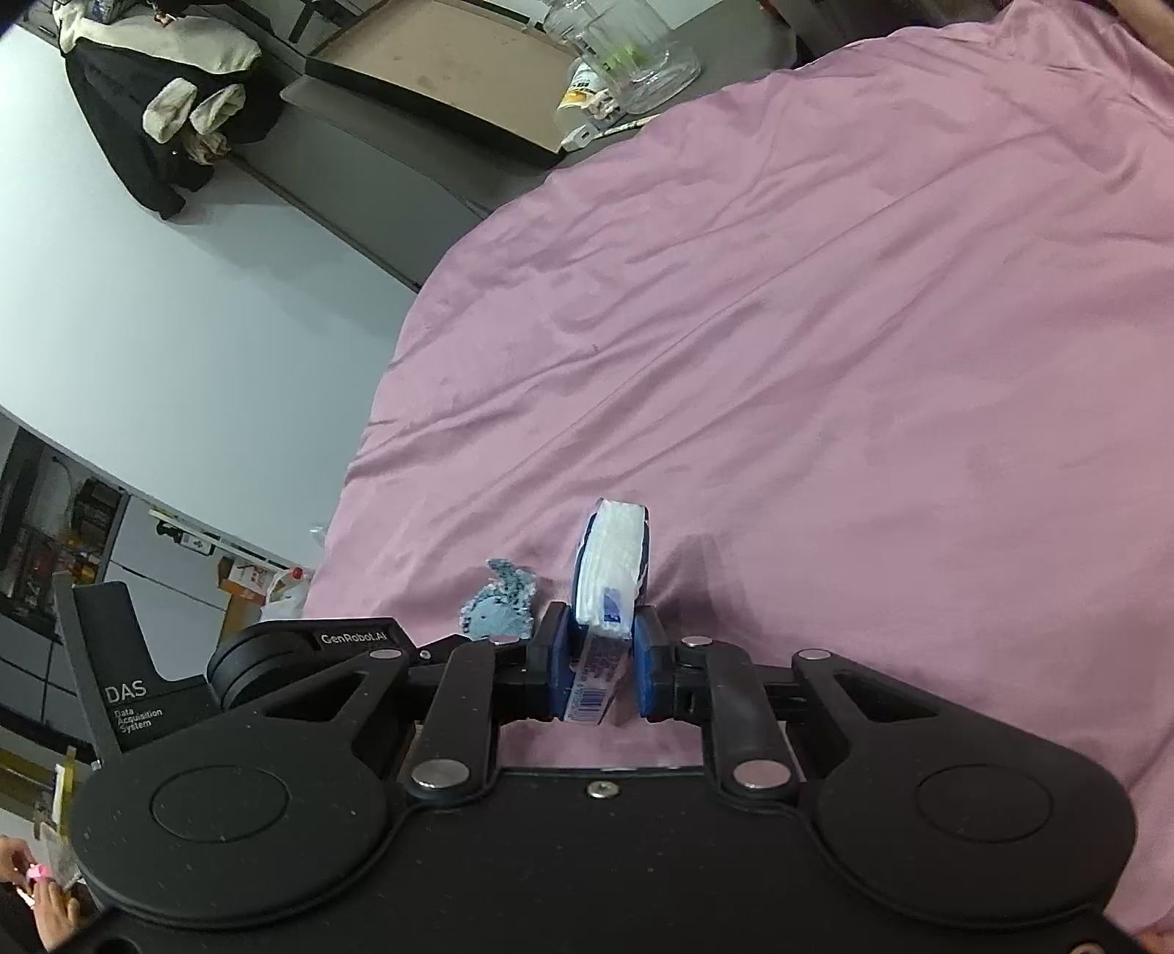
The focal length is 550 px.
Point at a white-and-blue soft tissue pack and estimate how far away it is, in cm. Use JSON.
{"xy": [613, 551], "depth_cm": 14.2}
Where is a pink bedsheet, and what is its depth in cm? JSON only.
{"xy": [858, 316], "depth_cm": 21.0}
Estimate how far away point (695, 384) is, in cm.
26.0
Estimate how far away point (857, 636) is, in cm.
16.0
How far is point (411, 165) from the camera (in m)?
0.60
